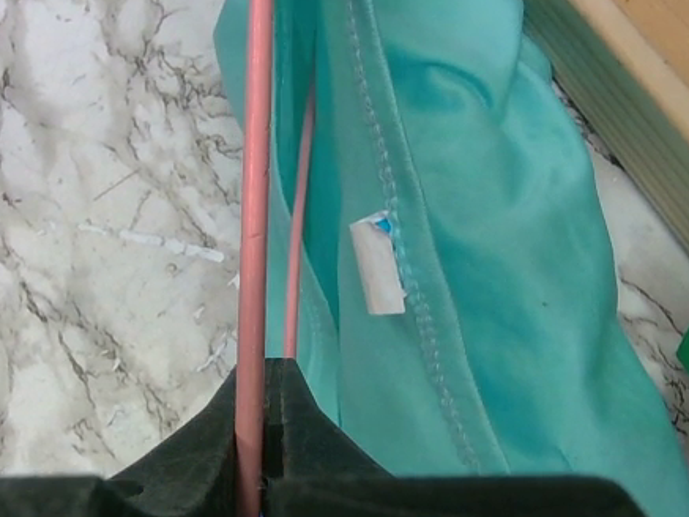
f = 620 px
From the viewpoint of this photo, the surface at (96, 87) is 38cm away.
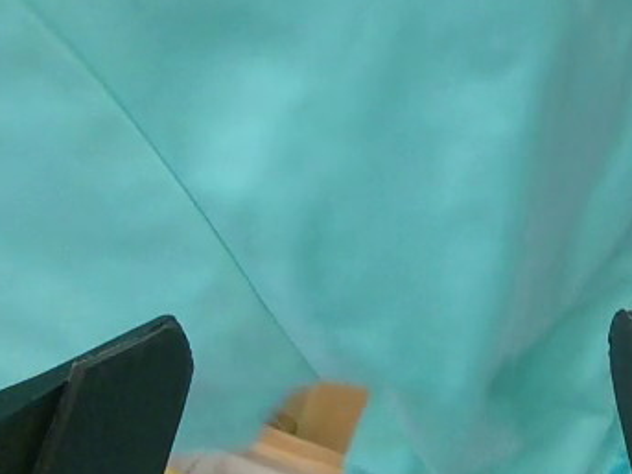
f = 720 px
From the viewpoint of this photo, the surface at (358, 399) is 49cm away.
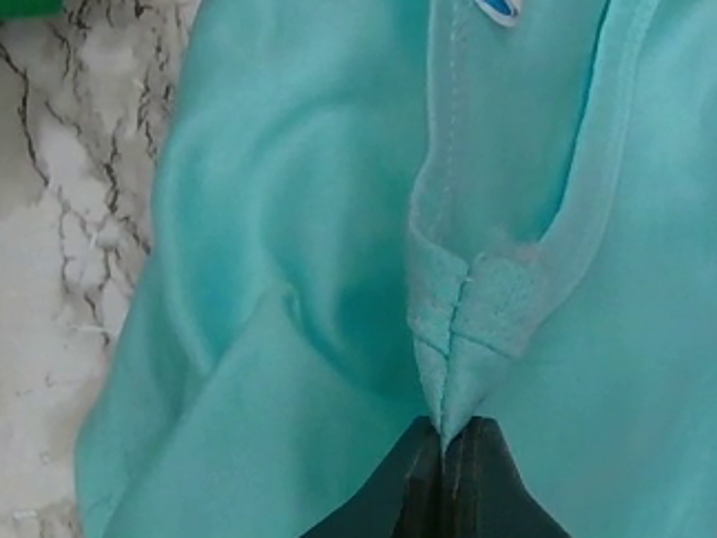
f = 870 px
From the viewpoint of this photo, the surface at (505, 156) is 22cm away.
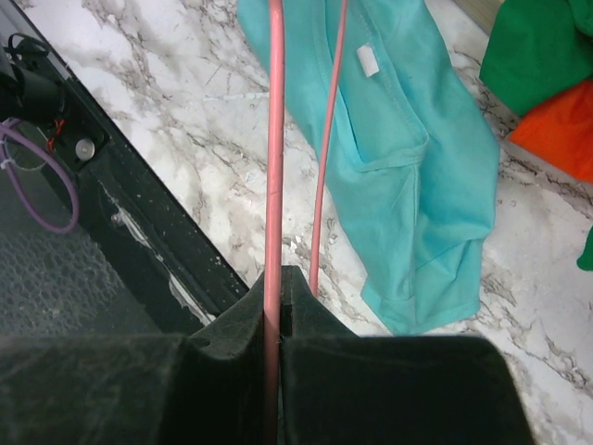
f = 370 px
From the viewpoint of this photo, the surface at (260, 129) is 42cm away.
